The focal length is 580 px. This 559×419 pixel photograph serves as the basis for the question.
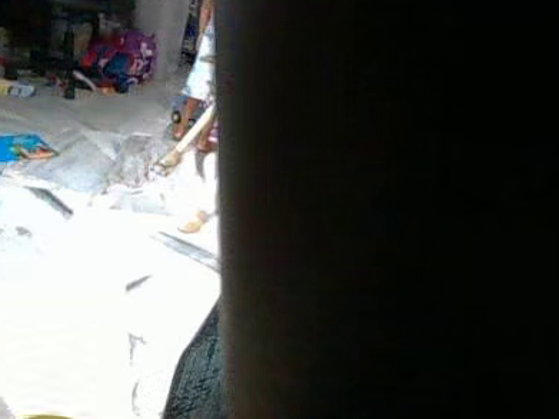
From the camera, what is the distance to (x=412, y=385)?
0.07 m

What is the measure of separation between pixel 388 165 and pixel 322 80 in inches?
0.44

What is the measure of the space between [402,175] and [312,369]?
0.083ft

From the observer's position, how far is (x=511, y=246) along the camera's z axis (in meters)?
0.06

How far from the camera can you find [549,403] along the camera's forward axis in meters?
0.07

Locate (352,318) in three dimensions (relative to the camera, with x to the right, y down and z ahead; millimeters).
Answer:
(8, 12, 65)

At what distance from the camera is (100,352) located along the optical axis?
1.17 metres

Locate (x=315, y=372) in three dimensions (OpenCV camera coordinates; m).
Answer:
(0.004, 0.019, 0.068)

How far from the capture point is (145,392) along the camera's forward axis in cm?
110.3

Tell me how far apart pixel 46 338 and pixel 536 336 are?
124.7 centimetres

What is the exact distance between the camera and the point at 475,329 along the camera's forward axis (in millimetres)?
64

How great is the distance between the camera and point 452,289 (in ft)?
0.21

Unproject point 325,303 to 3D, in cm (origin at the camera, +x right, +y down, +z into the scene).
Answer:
(0.5, 1.1, 6.6)

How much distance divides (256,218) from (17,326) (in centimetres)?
126.8

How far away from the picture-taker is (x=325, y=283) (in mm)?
65

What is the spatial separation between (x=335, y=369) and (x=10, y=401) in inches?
43.88

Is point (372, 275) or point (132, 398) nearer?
point (372, 275)

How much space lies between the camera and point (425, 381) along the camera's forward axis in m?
0.07

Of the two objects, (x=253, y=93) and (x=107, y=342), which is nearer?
(x=253, y=93)

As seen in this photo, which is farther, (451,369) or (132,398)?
(132,398)
